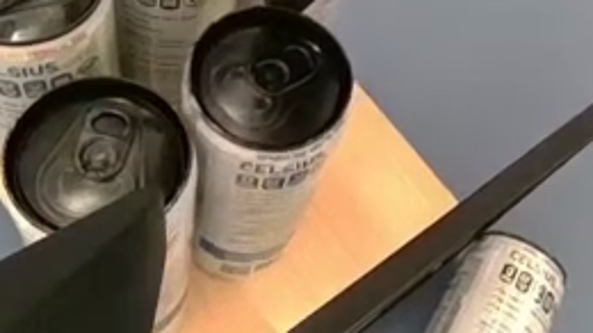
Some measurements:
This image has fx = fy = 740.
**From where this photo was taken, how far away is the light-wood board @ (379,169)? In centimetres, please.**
41.9 centimeters.

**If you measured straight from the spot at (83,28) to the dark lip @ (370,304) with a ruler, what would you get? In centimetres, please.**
12.9 centimeters.

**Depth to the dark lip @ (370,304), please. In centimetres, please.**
23.8 centimeters.

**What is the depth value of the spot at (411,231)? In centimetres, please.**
40.7 centimeters.

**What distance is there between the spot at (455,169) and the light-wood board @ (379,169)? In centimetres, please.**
7.7 centimeters.

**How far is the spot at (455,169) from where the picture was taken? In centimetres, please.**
47.4 centimeters.

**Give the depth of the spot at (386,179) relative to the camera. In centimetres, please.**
41.7 centimeters.

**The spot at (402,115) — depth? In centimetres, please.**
48.2 centimeters.

